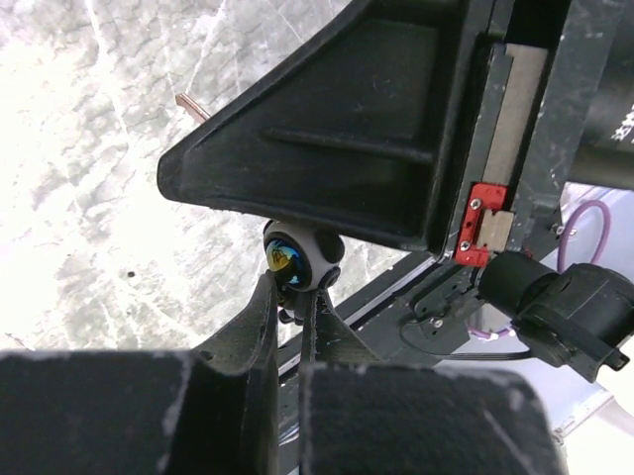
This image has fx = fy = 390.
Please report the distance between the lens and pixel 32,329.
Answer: Along the camera's viewing axis, pixel 32,329 is 26.4 cm out.
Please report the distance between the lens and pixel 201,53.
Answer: Along the camera's viewing axis, pixel 201,53 is 23.8 cm out.
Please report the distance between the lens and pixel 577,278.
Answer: Along the camera's viewing axis, pixel 577,278 is 32.1 cm out.
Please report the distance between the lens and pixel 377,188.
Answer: Along the camera's viewing axis, pixel 377,188 is 10.7 cm out.
